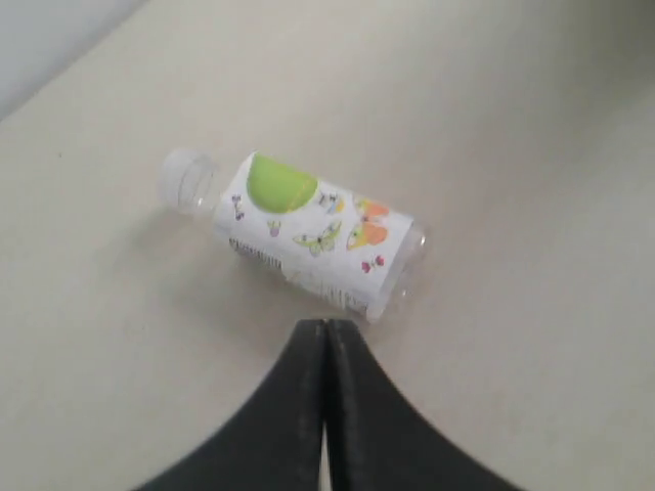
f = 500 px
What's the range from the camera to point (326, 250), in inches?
11.1 in
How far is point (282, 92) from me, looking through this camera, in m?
0.404 m
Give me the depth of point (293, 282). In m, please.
0.308 m
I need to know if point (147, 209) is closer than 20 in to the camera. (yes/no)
yes
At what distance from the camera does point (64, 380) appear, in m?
0.330 m
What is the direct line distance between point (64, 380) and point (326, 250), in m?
0.196 m
